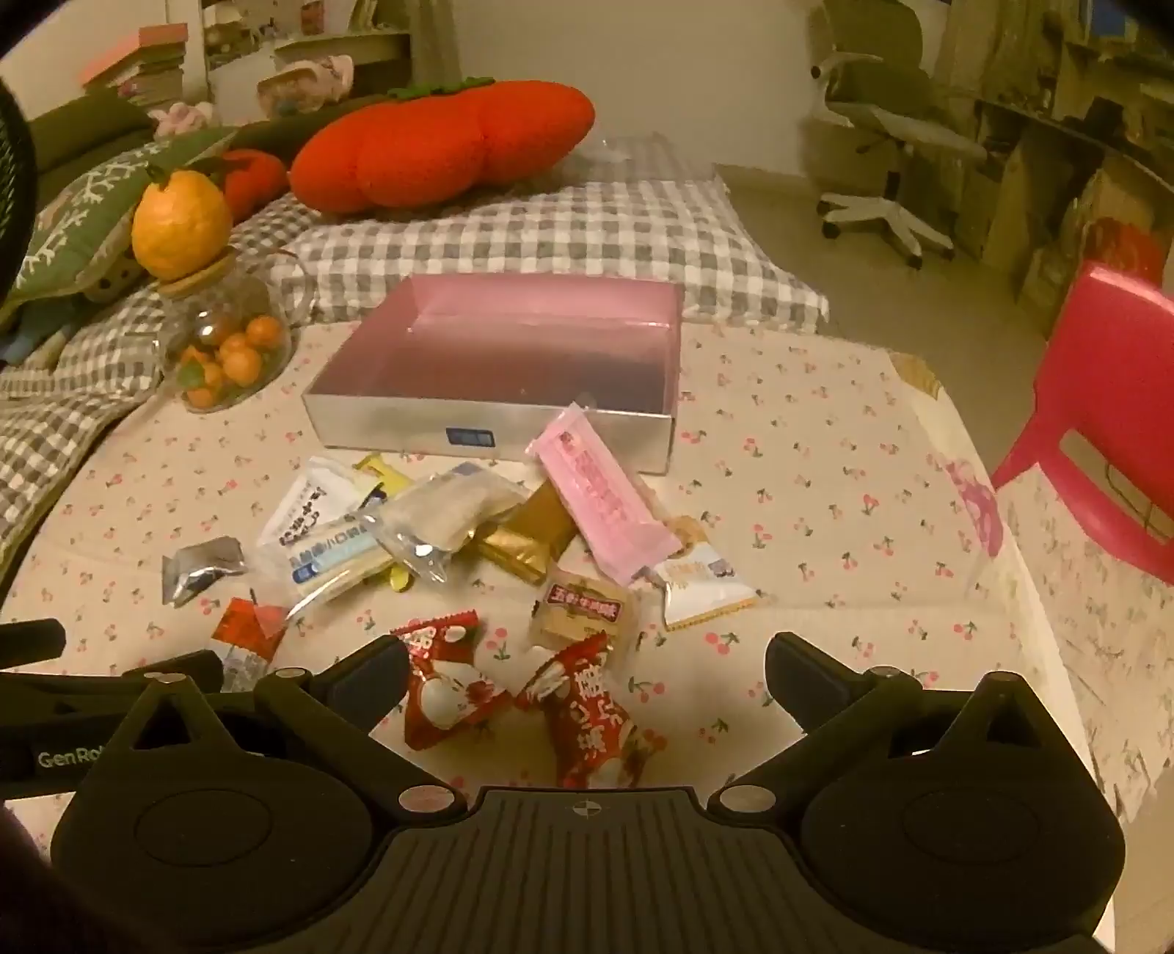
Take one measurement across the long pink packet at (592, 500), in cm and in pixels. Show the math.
Physical size ~ 3.4 cm
Opposite edges: (571, 516), (626, 476)
Size in pixels = sqrt((626 - 571)**2 + (516 - 476)**2) = 68 px
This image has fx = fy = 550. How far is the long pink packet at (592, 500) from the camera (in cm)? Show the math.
Depth = focal length * physical size / size in pixels = 550 * 3.4 / 68 = 27.5 cm
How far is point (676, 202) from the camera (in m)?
0.529
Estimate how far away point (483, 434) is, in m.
0.336
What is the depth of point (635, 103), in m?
1.761
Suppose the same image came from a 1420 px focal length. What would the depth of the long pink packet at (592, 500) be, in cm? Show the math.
Depth = focal length * physical size / size in pixels = 1420 * 3.4 / 68 = 71.0 cm
